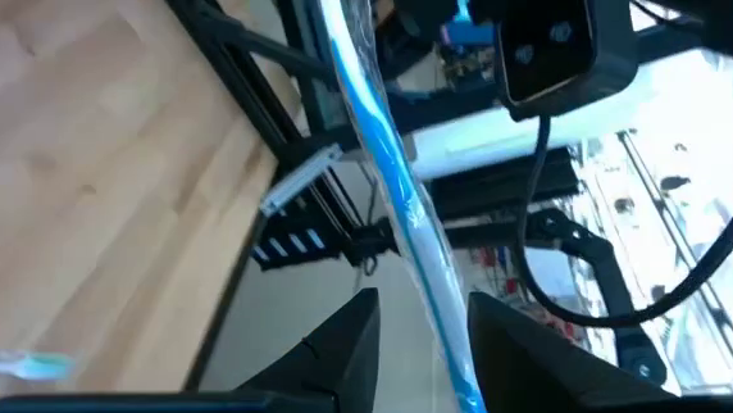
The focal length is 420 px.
**If I wanted my jaws lined up with the toothbrush located at [31, 366], how far would I slide sideways, in mm? Tell me briefly.**
Approximately 268 mm left.

**How far forward must the end effector still travel before its fingertips draw level with the toothbrush located at [31, 366], in mm? Tell me briefly.**
149 mm ahead.

**For pointing straight at the toothbrush located at [31, 366], is the needed shift up or down in the camera frame? Tell me briefly.**
It's down.

